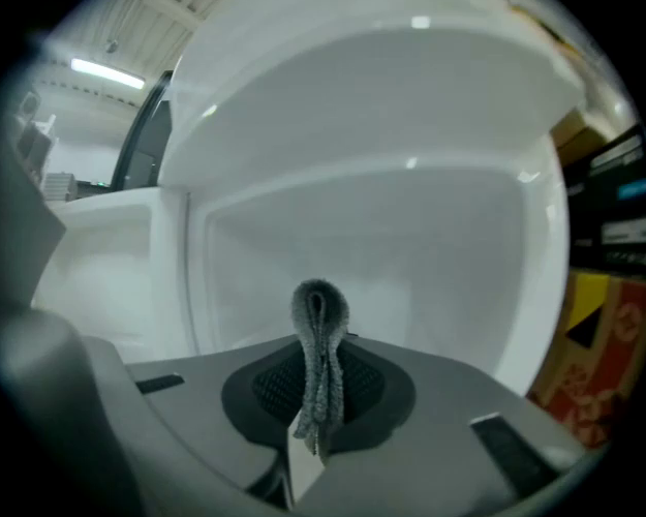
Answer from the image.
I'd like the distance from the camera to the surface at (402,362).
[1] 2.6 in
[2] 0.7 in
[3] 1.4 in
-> [1] 2.6 in
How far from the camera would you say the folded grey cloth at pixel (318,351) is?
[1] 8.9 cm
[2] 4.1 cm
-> [1] 8.9 cm
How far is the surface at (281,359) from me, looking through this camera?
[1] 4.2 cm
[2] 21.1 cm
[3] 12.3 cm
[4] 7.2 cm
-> [4] 7.2 cm
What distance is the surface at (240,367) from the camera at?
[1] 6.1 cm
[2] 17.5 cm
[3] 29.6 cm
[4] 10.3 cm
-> [1] 6.1 cm
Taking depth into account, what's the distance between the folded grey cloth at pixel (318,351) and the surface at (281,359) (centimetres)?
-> 2.6 cm
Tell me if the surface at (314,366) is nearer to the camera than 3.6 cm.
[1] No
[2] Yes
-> [1] No
